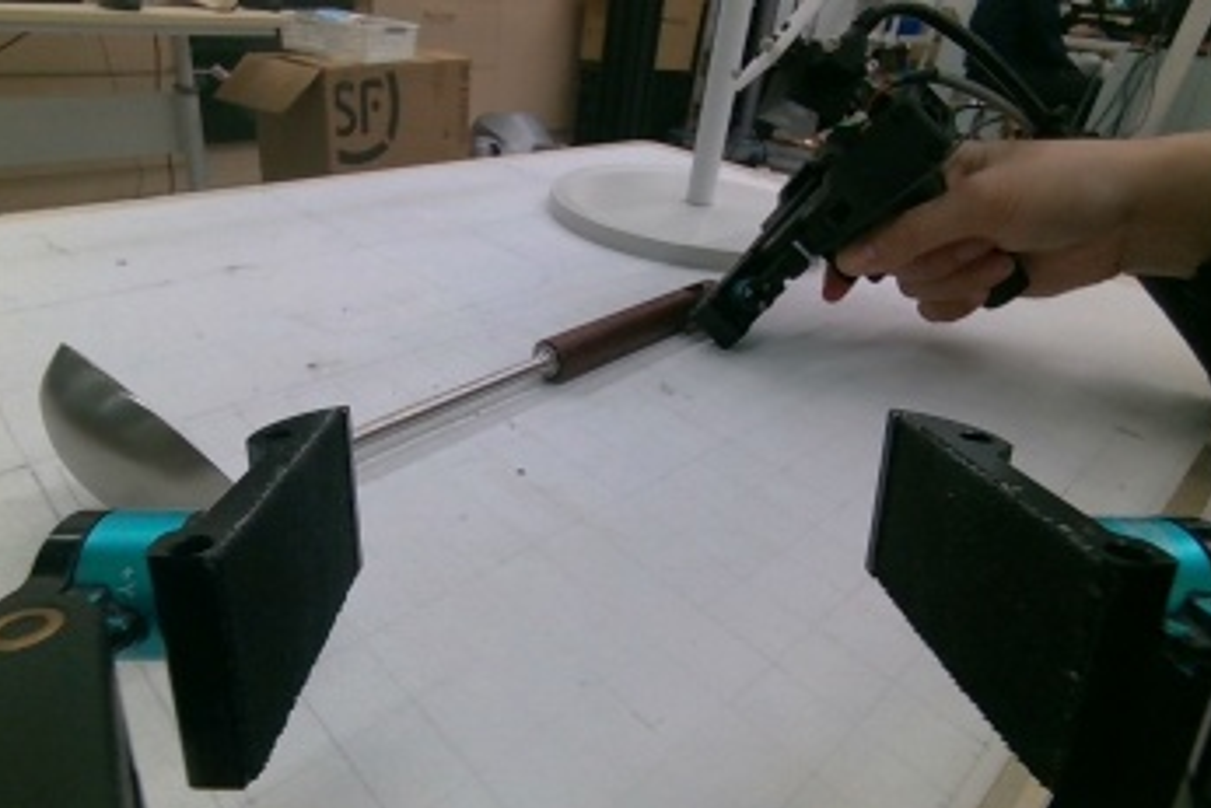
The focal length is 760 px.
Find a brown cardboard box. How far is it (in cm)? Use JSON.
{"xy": [355, 117], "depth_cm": 177.2}
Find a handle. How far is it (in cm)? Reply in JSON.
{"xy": [628, 330], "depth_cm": 33.7}
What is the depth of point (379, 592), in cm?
20.7
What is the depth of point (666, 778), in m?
0.168
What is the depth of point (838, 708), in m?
0.188
